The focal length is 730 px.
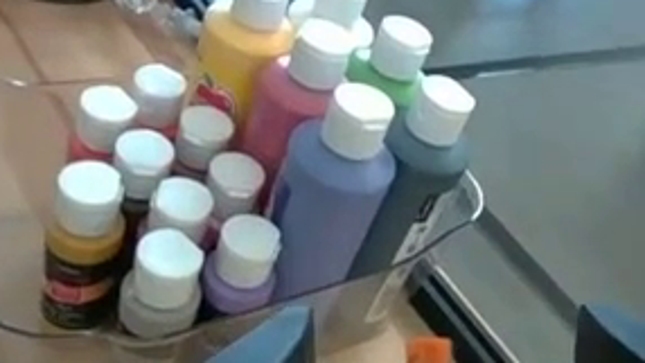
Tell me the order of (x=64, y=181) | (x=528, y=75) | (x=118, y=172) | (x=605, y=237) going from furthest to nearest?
(x=528, y=75) > (x=605, y=237) > (x=118, y=172) > (x=64, y=181)

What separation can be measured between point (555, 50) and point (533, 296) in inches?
53.31

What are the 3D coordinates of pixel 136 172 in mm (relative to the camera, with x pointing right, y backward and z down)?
(-83, -344, -4)

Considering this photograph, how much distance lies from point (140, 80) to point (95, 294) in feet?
0.365

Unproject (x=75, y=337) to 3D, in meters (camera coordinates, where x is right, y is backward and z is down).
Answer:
(-0.090, -0.276, 0.057)

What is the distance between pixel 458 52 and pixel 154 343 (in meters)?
2.399

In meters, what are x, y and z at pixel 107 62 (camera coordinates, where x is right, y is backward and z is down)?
(-0.156, -0.561, -0.087)

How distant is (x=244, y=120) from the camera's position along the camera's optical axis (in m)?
0.394

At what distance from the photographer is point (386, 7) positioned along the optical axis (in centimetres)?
266.5

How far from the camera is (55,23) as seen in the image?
575 millimetres

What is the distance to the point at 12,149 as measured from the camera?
470 millimetres

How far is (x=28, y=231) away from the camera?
0.428 metres

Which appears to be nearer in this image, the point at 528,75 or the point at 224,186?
the point at 224,186

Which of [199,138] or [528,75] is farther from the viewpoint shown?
[528,75]

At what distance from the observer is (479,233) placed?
191.9cm

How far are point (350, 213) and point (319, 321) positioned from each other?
0.239 feet

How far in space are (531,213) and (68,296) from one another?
184.0 centimetres

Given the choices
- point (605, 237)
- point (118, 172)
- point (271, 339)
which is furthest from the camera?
point (605, 237)

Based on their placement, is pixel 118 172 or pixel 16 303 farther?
pixel 16 303

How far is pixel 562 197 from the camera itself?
2.144 m

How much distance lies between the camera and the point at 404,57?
0.372 m

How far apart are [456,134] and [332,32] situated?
0.076 meters

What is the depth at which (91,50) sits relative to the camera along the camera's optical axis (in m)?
0.565
